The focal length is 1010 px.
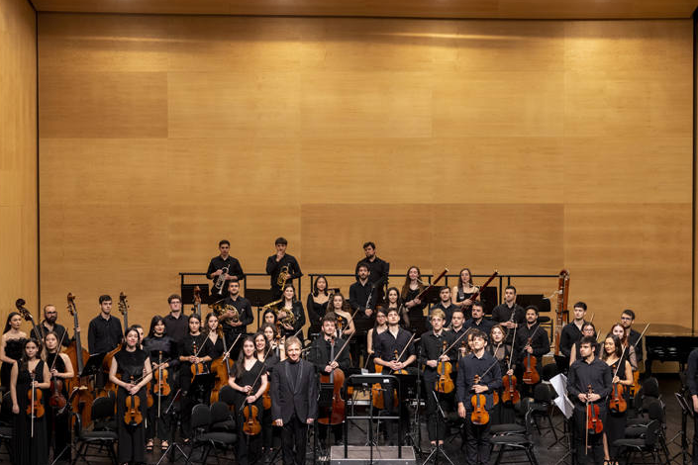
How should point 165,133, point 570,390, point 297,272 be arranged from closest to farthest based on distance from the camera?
point 570,390, point 297,272, point 165,133

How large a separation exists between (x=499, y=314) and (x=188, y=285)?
398cm

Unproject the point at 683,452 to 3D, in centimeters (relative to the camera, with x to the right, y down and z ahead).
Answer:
(312, 205, 937)

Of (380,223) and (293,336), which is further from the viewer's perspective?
(380,223)

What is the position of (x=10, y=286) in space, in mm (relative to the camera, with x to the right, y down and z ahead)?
(-4644, 740, 13944)

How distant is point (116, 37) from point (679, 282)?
9.22 metres

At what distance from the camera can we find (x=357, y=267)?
40.4 ft

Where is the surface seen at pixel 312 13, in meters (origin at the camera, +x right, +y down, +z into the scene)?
(-0.55, -3.27, 15.08)

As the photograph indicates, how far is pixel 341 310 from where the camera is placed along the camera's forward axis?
448 inches

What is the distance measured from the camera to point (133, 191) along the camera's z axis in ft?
49.6

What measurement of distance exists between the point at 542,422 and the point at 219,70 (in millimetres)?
7235

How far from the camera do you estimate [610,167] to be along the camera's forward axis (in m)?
15.2

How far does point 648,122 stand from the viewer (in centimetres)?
1518

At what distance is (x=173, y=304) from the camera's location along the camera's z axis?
10.8m

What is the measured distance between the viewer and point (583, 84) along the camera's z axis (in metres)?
15.2

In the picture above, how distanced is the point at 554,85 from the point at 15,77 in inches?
308

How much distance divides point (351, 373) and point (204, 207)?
18.9ft

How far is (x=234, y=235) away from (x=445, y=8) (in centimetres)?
461

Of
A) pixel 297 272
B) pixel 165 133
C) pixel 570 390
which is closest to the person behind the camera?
pixel 570 390

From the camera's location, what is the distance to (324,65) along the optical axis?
1516 centimetres

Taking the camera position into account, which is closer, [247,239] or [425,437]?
[425,437]

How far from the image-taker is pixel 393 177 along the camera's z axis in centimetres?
1522
